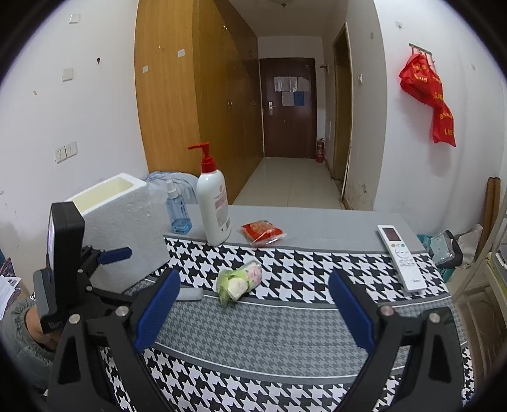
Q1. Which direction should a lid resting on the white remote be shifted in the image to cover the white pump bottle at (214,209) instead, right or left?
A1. Left.

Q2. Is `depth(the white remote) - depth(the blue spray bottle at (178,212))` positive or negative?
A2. Negative.

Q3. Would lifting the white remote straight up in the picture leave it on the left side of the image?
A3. No.

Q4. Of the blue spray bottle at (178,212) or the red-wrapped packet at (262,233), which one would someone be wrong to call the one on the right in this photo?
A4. The blue spray bottle.

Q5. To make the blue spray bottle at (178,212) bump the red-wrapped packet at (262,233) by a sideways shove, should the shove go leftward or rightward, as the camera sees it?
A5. Rightward.

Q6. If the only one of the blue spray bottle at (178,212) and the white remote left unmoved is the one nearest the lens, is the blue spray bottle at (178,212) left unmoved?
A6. No.

